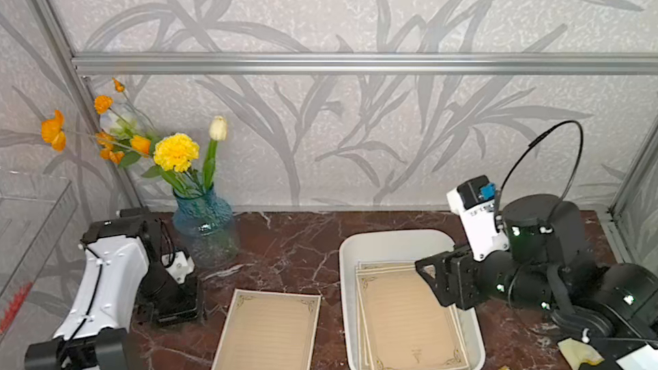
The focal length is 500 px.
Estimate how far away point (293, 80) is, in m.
1.014
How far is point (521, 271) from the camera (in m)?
0.535
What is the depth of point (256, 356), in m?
0.984
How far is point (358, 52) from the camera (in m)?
0.966
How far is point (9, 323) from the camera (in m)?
0.656
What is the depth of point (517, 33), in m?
0.941
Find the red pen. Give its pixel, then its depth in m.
(11, 311), 0.667 m
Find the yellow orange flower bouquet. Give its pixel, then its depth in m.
(123, 135), 1.020 m
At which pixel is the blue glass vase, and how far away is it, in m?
(206, 226), 1.045 m
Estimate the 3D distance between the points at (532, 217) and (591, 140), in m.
0.778
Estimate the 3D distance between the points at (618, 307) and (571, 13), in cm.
69.8
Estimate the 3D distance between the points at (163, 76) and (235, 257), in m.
0.404
